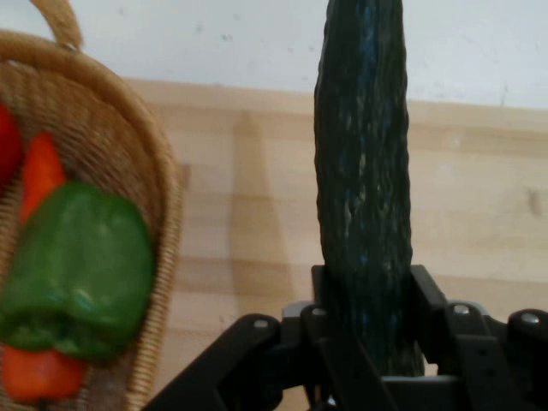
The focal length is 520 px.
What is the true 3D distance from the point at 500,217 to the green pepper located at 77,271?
11.2 in or so.
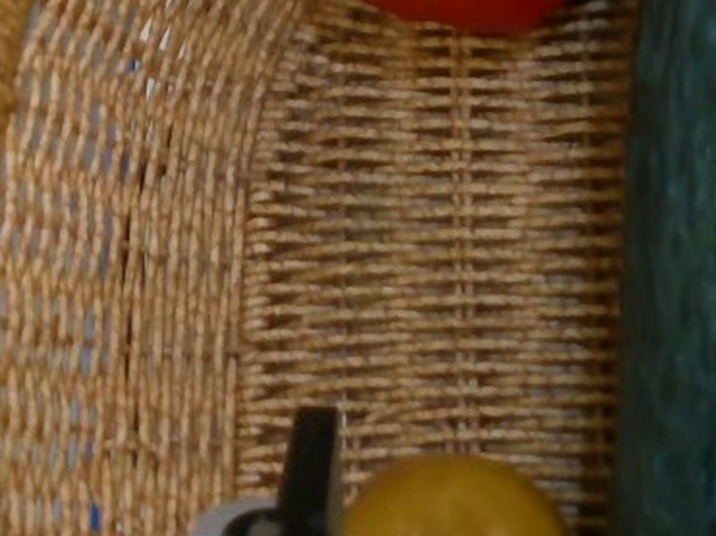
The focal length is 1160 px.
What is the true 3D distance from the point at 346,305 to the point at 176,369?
1.6 in or so.
